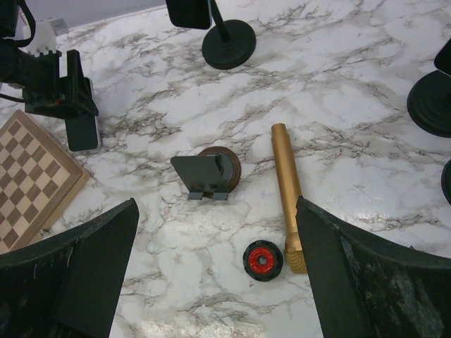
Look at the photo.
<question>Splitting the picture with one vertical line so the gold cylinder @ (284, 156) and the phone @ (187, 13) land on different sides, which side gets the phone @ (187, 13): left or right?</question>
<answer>left</answer>
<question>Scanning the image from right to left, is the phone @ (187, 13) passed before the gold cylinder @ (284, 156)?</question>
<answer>no</answer>
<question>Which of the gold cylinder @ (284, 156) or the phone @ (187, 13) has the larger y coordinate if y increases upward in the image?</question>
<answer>the phone</answer>
